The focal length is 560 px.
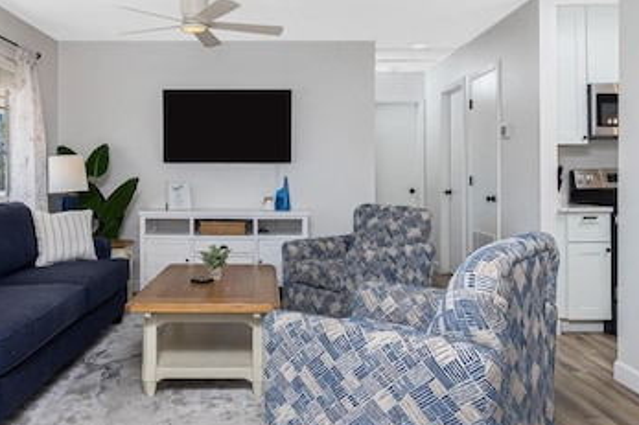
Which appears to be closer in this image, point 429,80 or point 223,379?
point 223,379

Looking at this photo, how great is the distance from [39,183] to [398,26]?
3408mm

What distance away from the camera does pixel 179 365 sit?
2891mm

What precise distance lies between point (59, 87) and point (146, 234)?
5.71ft

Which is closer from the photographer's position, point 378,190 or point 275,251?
point 275,251

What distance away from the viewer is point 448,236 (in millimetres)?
6537

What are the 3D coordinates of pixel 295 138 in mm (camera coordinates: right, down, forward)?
(-253, -729, 5399)

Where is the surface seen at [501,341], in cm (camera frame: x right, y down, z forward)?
(52, 37, 171)

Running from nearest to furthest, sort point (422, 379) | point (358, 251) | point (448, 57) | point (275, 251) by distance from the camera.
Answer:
point (422, 379) → point (358, 251) → point (275, 251) → point (448, 57)

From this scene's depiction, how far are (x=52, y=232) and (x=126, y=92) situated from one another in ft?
6.39

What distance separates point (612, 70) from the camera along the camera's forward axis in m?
4.42

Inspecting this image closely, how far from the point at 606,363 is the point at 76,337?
3.15m

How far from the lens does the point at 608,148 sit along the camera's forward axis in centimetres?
462

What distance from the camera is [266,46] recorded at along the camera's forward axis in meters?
5.30

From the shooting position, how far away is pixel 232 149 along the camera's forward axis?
17.2 ft

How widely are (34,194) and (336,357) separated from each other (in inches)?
141

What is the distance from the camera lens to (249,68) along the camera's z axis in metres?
5.31

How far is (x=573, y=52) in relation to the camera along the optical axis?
14.4 feet

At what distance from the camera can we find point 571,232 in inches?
166

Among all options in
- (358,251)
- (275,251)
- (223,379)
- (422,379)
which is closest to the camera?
(422,379)

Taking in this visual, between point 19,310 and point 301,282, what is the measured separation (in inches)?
80.9

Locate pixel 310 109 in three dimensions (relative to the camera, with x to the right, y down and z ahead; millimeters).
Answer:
(-109, -1017, 5395)

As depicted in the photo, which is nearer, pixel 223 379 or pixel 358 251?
pixel 223 379
